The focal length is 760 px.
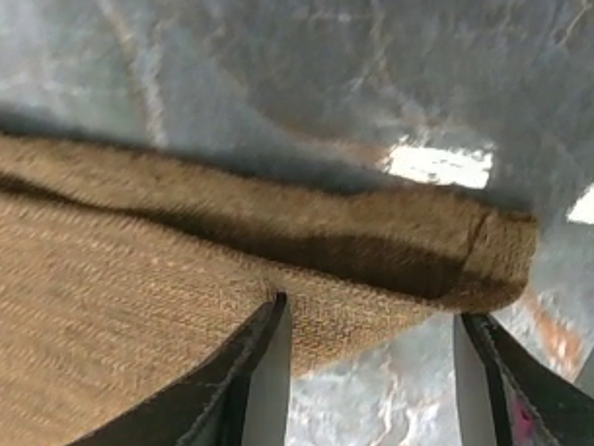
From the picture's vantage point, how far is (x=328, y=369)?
0.175 m

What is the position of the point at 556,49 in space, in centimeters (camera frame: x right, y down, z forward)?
(3.7, -2.4, 10.4)

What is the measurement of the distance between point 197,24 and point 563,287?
0.260ft

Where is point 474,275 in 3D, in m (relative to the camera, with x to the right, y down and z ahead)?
(0.031, 0.009, 0.132)

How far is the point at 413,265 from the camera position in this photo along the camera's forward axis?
0.135 meters

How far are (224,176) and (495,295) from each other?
0.053 m

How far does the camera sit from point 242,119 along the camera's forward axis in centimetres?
12.8

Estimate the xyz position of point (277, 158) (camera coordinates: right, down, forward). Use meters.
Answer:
(-0.003, -0.011, 0.132)

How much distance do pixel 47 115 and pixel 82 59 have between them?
16mm

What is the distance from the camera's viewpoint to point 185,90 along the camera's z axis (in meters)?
0.127

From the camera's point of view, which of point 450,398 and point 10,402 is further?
point 10,402

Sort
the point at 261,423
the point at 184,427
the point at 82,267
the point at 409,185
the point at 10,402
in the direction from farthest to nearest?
the point at 10,402
the point at 82,267
the point at 409,185
the point at 261,423
the point at 184,427

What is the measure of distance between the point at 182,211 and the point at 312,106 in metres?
0.035

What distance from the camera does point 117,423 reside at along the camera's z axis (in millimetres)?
92

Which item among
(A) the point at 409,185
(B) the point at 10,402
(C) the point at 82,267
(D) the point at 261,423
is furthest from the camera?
(B) the point at 10,402

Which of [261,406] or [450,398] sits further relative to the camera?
[450,398]

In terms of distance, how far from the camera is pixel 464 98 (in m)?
0.114

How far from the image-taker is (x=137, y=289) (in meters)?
0.160

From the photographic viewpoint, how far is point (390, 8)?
0.349ft

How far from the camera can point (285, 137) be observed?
128 mm

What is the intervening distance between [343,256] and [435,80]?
0.040m

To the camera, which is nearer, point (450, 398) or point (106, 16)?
point (106, 16)

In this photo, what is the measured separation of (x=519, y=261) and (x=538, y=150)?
0.073 ft
